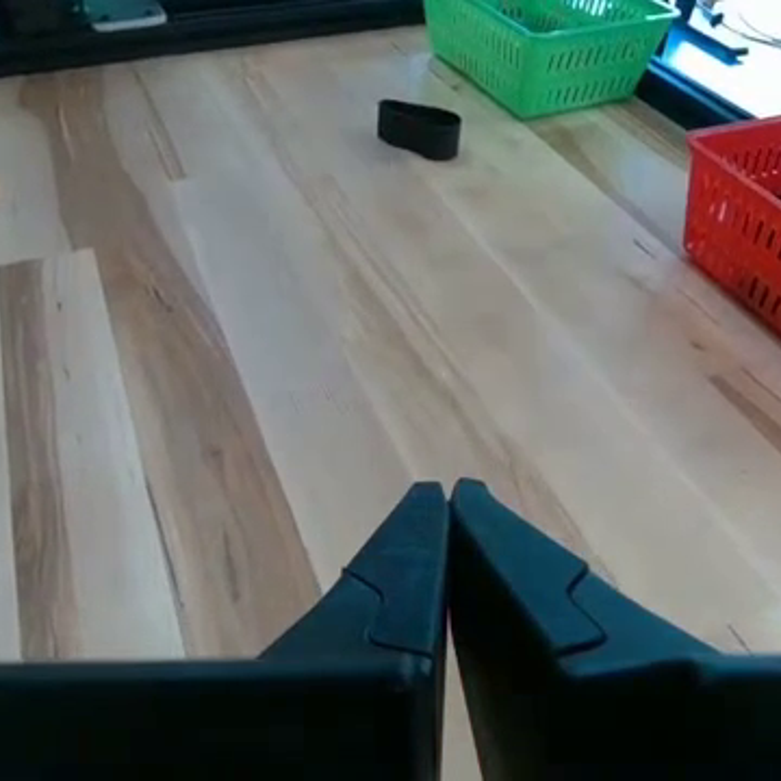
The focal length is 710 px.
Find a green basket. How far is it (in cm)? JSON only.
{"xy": [554, 55], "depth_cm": 41.0}
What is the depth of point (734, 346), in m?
0.304
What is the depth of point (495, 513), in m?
0.090
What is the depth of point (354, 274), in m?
0.331
